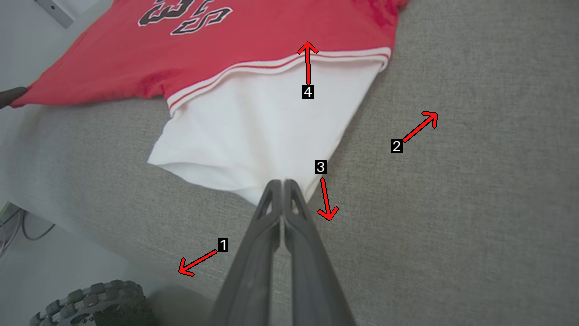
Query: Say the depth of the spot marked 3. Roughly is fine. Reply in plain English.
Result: 122 mm.
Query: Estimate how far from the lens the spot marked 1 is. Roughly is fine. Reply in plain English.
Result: Estimated at 152 mm.
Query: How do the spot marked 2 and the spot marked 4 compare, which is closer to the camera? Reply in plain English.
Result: That would be the spot marked 2.
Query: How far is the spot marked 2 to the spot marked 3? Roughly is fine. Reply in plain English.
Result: Estimated: 81 mm.
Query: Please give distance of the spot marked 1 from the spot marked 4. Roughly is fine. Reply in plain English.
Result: It comes to 178 mm.
